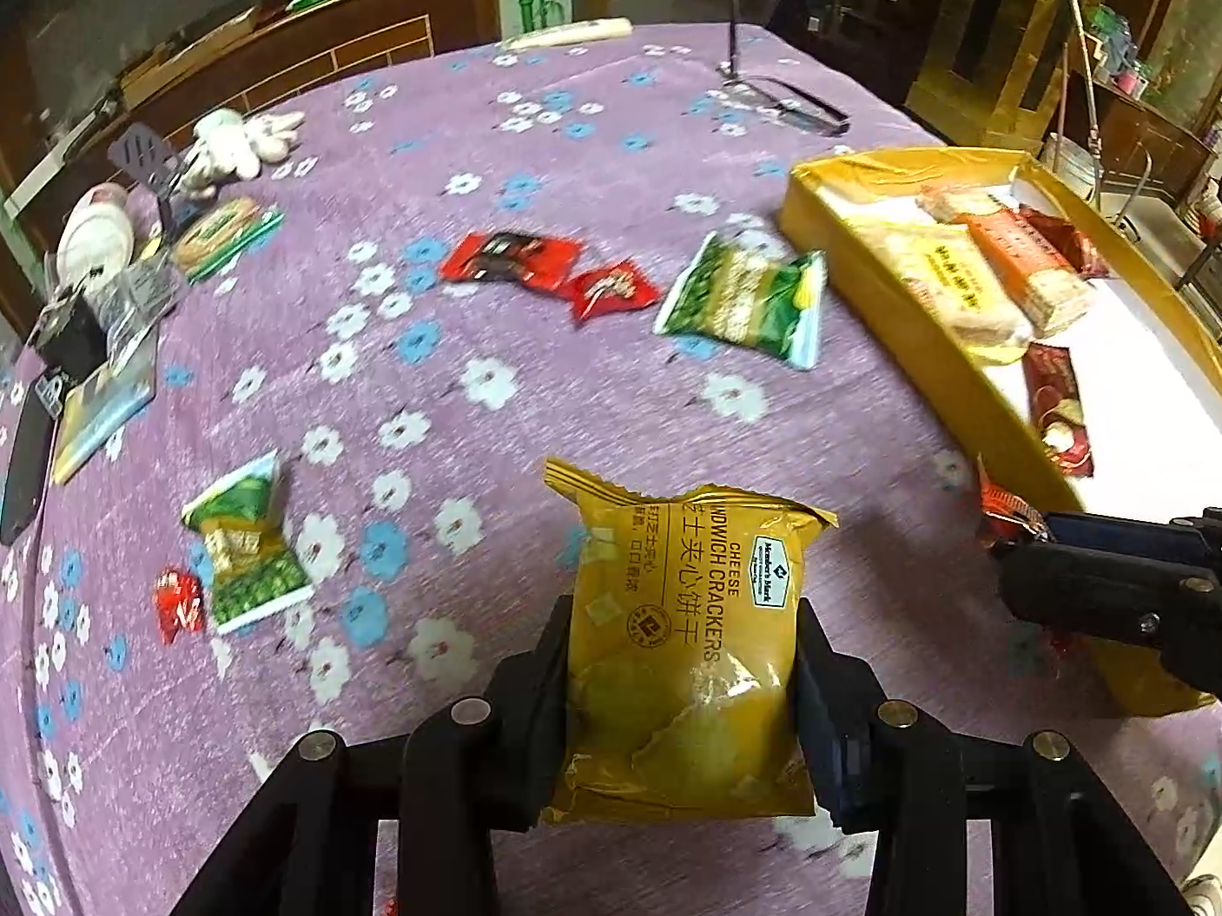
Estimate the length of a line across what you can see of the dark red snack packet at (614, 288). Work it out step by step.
Actual size ≈ 3.6 cm
Endpoints: (571, 301), (647, 280)
Apparent size = √((647 − 571)² + (301 − 280)²) = 79 px
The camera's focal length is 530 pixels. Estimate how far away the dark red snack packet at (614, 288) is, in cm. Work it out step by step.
Distance from the camera = focal length × actual size ÷ apparent size = 530 × 3.6 ÷ 79 = 24.2 cm
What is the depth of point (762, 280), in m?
0.21
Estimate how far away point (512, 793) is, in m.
0.07
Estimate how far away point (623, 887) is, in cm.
12.3
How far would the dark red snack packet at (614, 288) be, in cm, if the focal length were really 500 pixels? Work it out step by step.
Distance from the camera = focal length × actual size ÷ apparent size = 500 × 3.6 ÷ 79 = 22.8 cm
